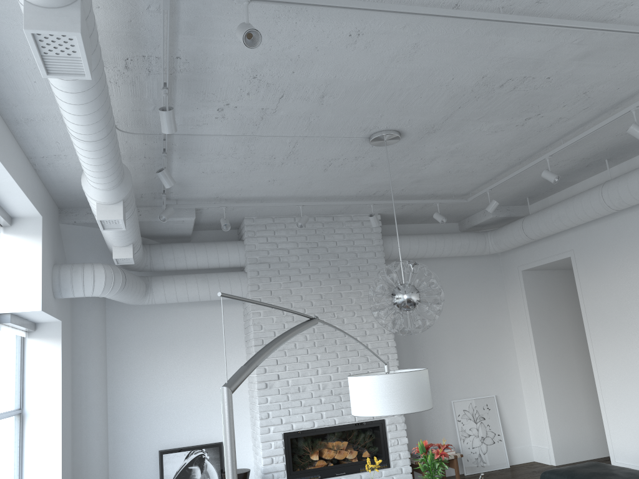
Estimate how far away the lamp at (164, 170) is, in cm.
404.6
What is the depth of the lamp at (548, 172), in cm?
499.6
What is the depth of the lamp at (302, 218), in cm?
573.7
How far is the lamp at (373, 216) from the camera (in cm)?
595.9
